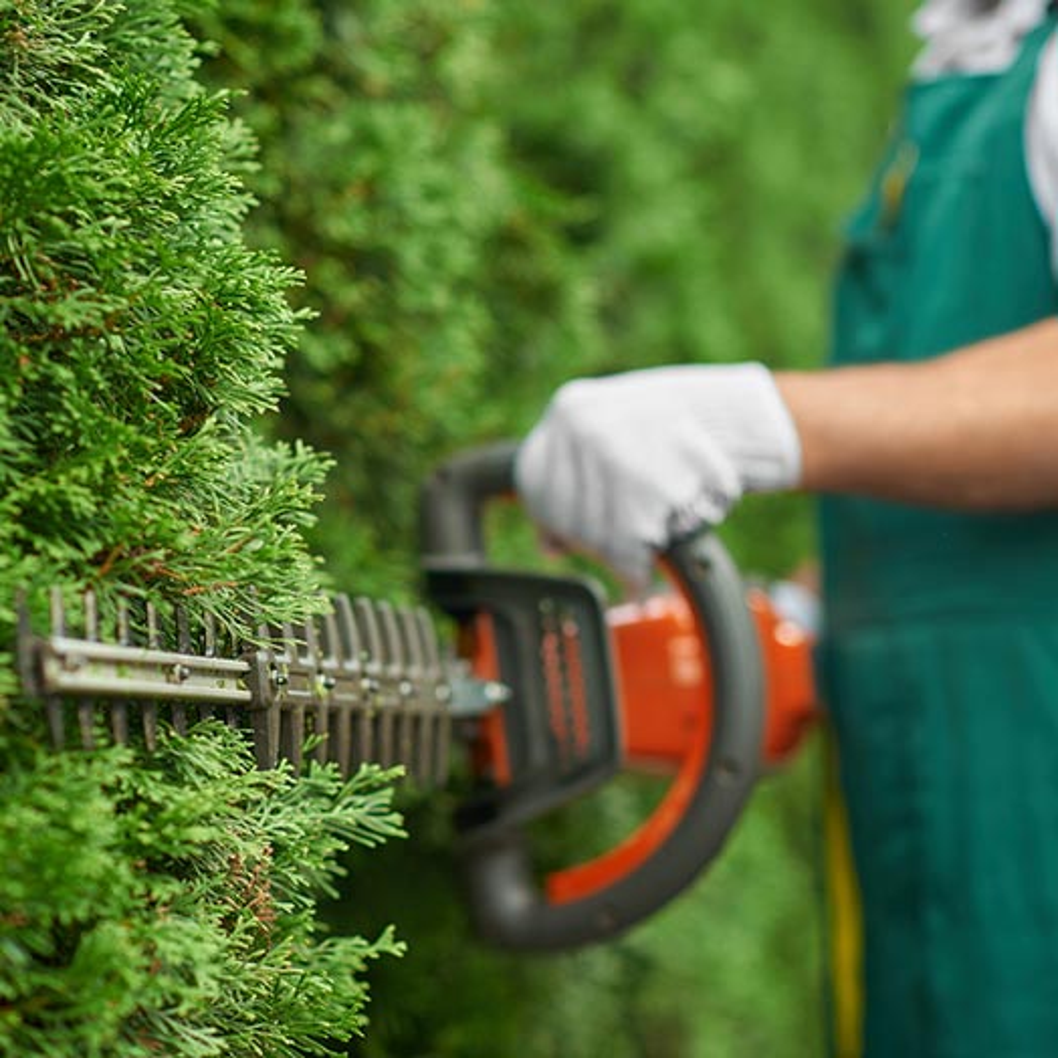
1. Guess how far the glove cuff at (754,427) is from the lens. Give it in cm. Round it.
110 centimeters
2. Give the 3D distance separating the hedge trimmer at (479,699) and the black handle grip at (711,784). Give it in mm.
113 millimeters
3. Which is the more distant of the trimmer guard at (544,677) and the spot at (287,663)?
the trimmer guard at (544,677)
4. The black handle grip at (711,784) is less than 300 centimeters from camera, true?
yes
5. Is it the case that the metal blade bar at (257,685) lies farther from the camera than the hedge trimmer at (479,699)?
no
